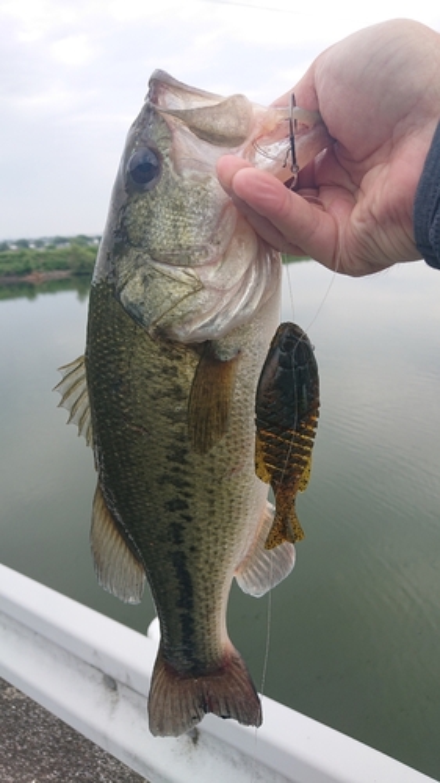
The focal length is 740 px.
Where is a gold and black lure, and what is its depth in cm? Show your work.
Location: (287, 426)
Edge pixels: (281, 542), (290, 323)
Apparent span = √((290 − 281)² + (542 − 323)²) = 219 px
Real span ≈ 10.2 cm
Depth = focal length × real span ÷ apparent span = 740 × 10.2 ÷ 219 = 34.5 cm
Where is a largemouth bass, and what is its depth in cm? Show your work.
Location: (180, 392)
Edge pixels: (176, 82), (185, 730)
Apparent span = √((185 − 176)² + (730 − 82)²) = 648 px
Real span ≈ 33.6 cm
Depth = focal length × real span ÷ apparent span = 740 × 33.6 ÷ 648 = 38.4 cm
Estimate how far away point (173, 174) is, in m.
0.38
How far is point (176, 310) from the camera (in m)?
0.37
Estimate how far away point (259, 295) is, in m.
0.38
